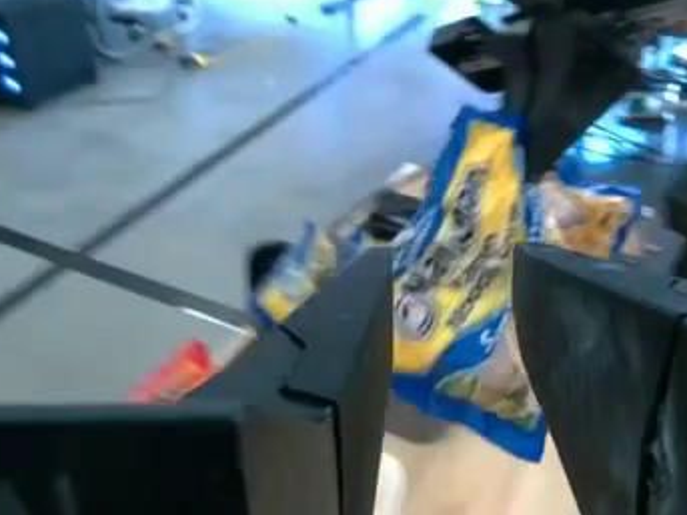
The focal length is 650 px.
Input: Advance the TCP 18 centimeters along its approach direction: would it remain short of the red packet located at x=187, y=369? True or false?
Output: True
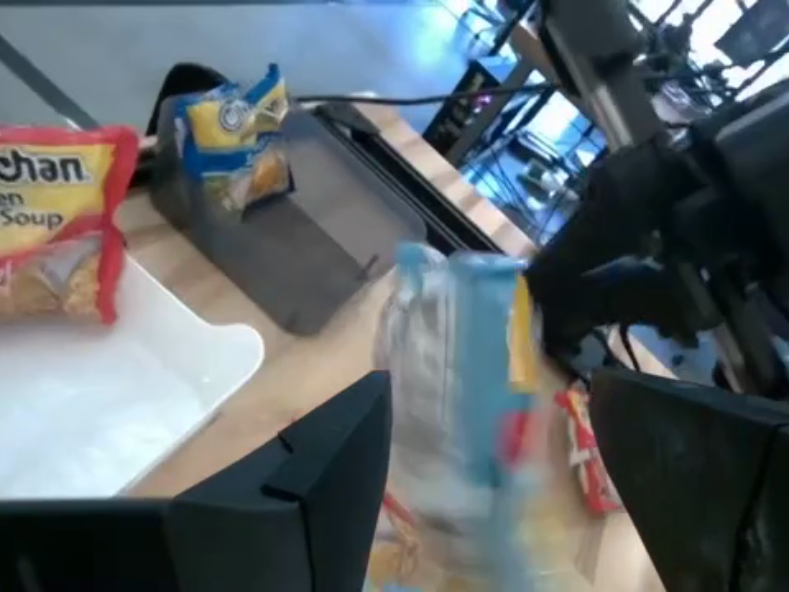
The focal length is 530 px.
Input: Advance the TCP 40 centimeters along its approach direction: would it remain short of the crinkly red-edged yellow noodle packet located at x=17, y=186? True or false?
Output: False
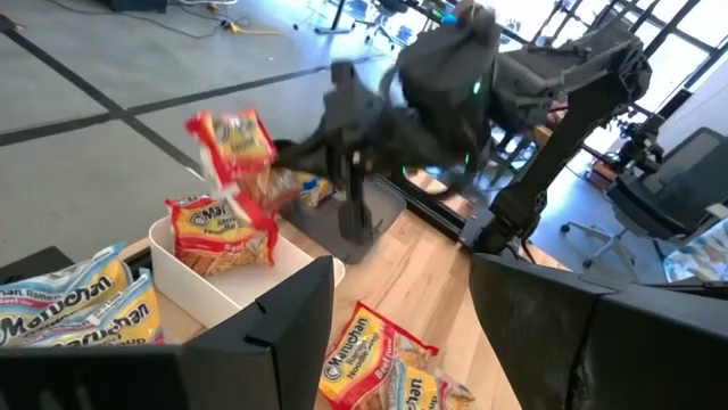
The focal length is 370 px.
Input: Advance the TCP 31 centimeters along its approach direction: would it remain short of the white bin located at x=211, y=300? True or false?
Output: False
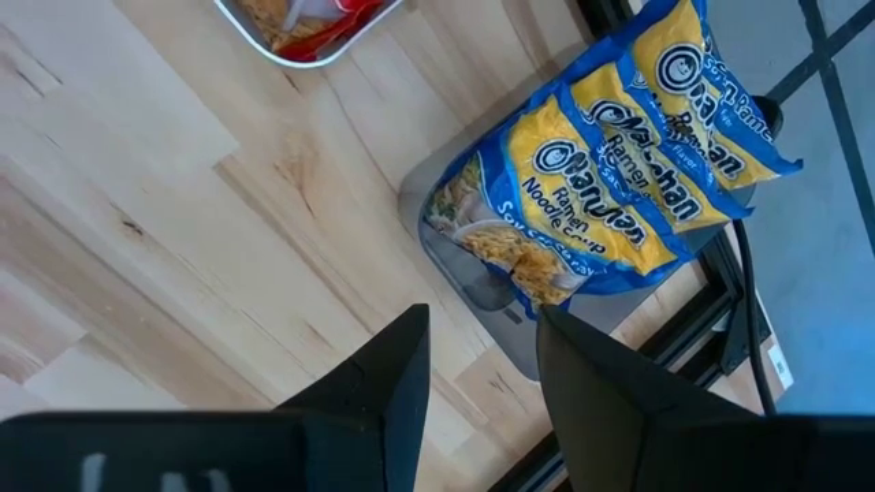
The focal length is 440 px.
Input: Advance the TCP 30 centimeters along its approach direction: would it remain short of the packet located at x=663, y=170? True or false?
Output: False
